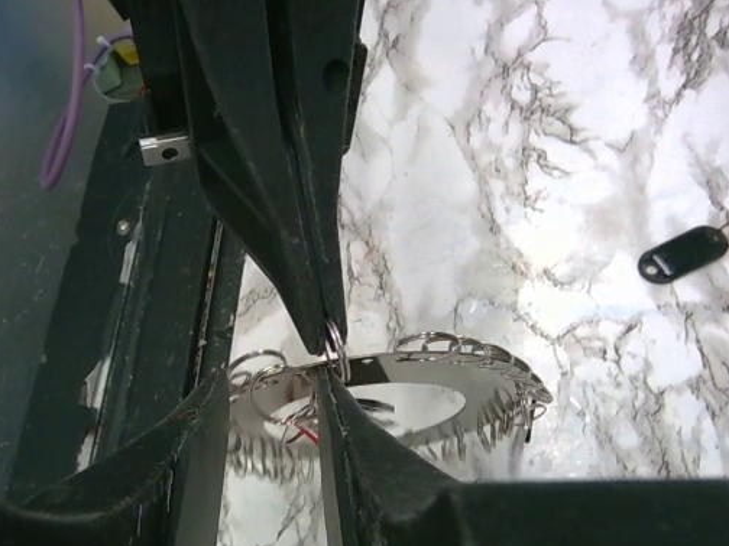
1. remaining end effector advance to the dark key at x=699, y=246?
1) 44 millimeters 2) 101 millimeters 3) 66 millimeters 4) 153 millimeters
4
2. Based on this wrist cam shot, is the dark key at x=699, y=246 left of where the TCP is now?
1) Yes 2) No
2
